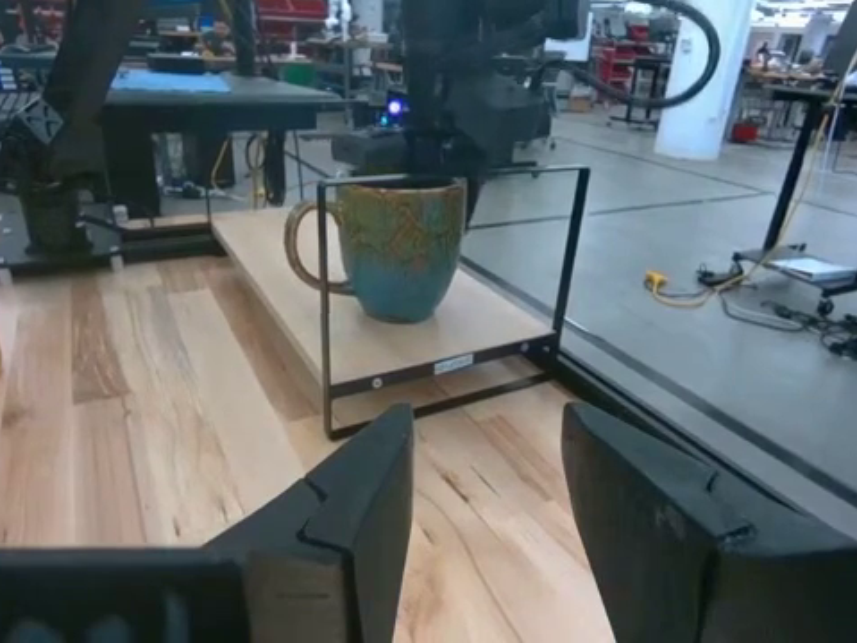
To pick up the speckled olive-and-teal glazed mug near (401, 219), how wide is it across (cm)?
Maybe 9.0cm.
Find the distance between the speckled olive-and-teal glazed mug near (401, 219) and the black frame bar near (535, 348). Measure in cm.
I'd say 15.7cm.
Identify whichever of the speckled olive-and-teal glazed mug near (401, 219) and the black frame bar near (535, 348) lies farther from the camera.
I'd go with the black frame bar.
